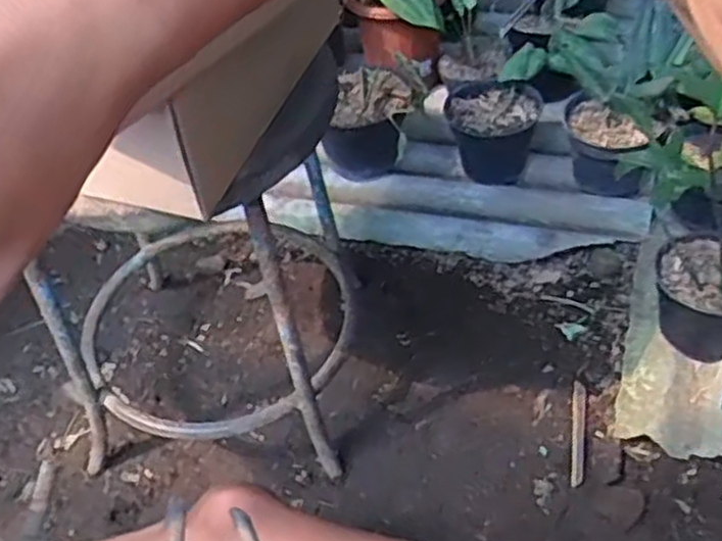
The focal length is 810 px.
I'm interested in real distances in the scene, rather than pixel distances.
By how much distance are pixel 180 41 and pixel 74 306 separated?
0.932 m

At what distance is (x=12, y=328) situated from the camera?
40.80 inches

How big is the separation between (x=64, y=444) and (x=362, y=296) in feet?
1.251

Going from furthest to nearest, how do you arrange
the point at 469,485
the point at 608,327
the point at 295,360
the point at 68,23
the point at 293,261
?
the point at 293,261, the point at 608,327, the point at 469,485, the point at 295,360, the point at 68,23

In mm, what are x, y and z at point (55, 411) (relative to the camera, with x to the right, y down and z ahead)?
(-355, 164, 940)

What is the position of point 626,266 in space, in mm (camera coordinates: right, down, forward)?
(331, -4, 1011)

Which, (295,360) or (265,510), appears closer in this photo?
(265,510)

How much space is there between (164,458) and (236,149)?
1.447 feet

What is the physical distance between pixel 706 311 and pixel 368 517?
1.307 feet

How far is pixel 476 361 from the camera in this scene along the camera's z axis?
93.8 centimetres

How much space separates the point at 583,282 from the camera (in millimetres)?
1006

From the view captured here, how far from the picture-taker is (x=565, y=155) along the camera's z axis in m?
1.129

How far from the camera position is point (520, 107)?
41.39 inches

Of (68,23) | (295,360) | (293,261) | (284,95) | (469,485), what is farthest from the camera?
(293,261)

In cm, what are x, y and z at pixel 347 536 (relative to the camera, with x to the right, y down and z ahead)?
(-1.0, 19.8, 60.3)

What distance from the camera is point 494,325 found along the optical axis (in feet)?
3.191

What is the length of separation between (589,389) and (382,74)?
49.0 centimetres

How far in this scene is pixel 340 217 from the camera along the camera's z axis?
108.9 cm

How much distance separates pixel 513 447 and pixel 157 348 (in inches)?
17.26

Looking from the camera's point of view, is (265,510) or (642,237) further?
(642,237)

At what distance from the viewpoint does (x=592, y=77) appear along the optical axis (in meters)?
0.994

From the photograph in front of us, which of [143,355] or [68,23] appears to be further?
[143,355]

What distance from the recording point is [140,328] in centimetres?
101.1
